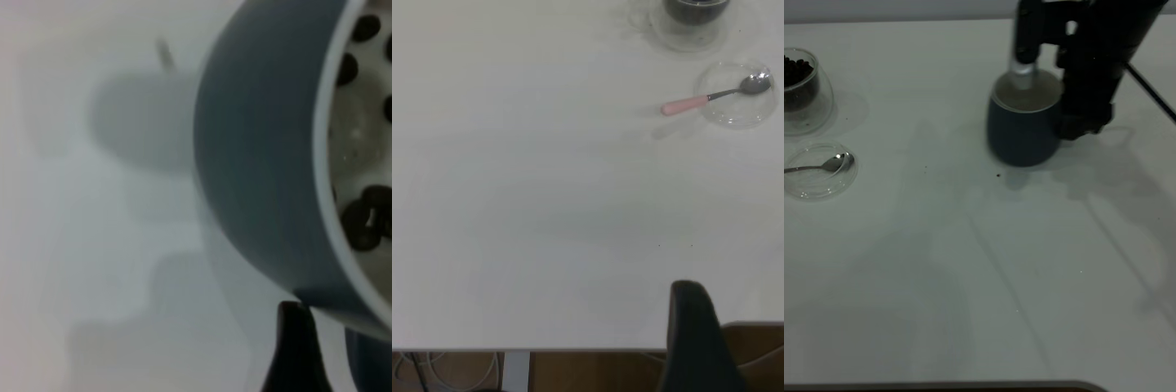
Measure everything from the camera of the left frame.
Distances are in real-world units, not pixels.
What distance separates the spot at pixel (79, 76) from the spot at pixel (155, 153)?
3.1 centimetres
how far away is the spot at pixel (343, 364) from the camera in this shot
17.2 centimetres
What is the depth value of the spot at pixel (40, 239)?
15.1 centimetres
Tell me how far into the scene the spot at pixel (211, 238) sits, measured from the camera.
15.9 centimetres
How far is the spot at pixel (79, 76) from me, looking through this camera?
14.6 centimetres
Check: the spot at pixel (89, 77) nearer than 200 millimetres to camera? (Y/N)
Y
